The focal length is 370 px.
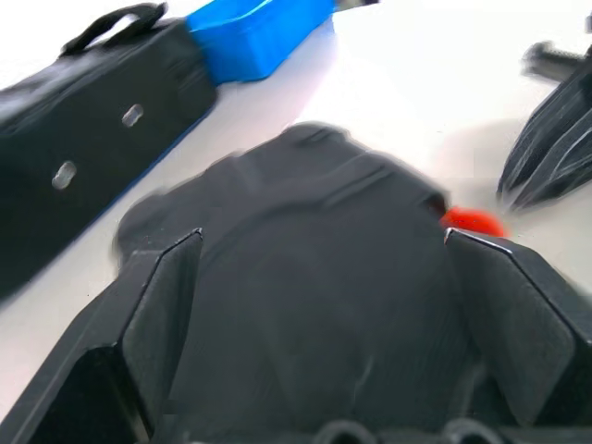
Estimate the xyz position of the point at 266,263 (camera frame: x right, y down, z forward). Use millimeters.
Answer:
(-15, 20, 186)

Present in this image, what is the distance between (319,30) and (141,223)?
43.9cm

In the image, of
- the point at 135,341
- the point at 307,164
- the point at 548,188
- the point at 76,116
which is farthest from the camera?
the point at 76,116

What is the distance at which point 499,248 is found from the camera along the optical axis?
80 mm

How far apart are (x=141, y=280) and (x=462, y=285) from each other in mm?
76

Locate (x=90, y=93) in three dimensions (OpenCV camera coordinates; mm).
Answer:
(-190, -120, 335)

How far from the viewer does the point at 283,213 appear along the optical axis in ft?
0.703

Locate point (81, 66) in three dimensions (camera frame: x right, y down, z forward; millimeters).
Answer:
(-224, -164, 379)

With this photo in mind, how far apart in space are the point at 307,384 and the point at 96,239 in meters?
0.253

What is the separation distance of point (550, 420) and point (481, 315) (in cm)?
2.4

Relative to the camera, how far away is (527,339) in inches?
2.71

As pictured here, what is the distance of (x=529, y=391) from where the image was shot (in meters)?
0.069

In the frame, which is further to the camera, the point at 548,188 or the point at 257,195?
the point at 257,195

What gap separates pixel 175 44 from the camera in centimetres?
42.0

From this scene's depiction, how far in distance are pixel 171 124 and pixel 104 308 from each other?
15.62 inches

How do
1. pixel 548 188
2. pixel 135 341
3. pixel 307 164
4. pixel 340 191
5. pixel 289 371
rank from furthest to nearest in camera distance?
1. pixel 307 164
2. pixel 340 191
3. pixel 548 188
4. pixel 289 371
5. pixel 135 341

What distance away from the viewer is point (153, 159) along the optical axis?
0.403 meters

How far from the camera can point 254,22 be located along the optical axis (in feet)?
1.510

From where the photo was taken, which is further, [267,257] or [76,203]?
[76,203]

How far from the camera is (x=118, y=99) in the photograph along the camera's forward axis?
0.361 m

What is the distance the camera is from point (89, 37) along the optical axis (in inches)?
17.53

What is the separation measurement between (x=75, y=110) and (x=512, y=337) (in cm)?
36.9
